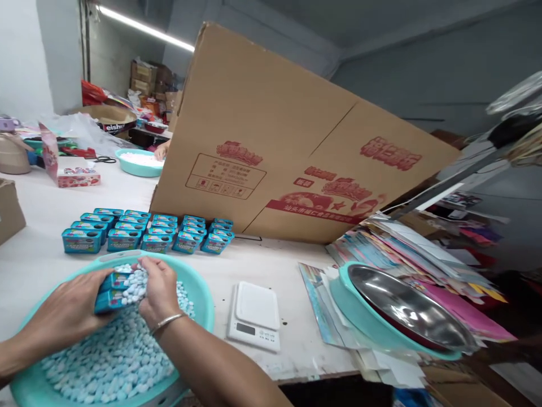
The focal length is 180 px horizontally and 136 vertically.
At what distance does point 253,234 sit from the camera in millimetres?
855

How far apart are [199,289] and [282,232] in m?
0.545

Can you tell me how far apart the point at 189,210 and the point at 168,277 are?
400 mm

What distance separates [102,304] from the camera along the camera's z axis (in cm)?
20.3

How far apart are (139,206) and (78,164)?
1.224 feet

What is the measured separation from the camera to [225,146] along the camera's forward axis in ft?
1.616

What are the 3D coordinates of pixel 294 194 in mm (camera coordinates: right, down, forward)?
(84, -44, 733)

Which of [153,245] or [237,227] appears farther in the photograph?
[237,227]

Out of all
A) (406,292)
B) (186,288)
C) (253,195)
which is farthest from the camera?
(406,292)

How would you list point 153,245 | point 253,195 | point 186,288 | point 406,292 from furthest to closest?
point 406,292, point 253,195, point 153,245, point 186,288

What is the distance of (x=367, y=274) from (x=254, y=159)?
700 millimetres

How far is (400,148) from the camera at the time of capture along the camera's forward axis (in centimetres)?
72.7

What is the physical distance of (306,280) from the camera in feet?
2.546

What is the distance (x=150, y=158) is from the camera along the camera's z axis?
953 millimetres

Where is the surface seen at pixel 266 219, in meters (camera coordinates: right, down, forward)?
(-0.024, 0.089, 0.781)

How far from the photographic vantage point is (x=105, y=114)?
4.248 ft

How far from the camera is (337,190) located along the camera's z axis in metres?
0.773

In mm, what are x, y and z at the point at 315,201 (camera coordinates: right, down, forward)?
(171, -10, 802)

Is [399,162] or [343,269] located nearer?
[343,269]

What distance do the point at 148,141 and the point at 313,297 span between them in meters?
3.635

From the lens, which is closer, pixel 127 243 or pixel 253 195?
pixel 127 243

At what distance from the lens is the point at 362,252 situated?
0.966 m

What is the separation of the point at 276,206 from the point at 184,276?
475 millimetres
